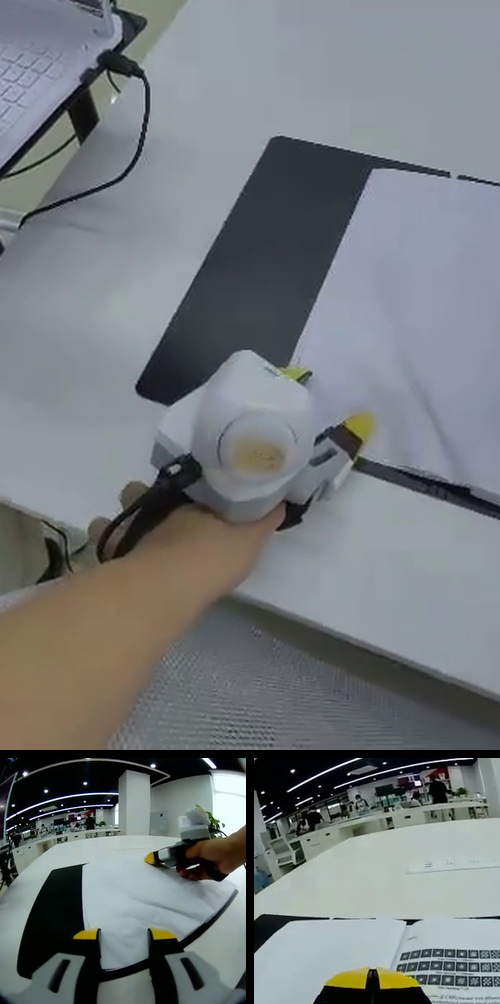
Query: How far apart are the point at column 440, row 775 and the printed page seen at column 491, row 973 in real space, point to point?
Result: 6.94 m
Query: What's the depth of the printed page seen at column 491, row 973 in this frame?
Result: 0.09 m
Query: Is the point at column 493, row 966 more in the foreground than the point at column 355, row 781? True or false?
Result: true
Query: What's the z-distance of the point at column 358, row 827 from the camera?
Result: 2.95 m
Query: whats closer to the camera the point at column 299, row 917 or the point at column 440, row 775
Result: the point at column 299, row 917
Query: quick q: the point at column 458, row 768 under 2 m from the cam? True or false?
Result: false
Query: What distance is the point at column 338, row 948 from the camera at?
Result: 0.17 m
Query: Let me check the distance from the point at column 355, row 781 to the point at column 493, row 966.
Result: 6.18 m
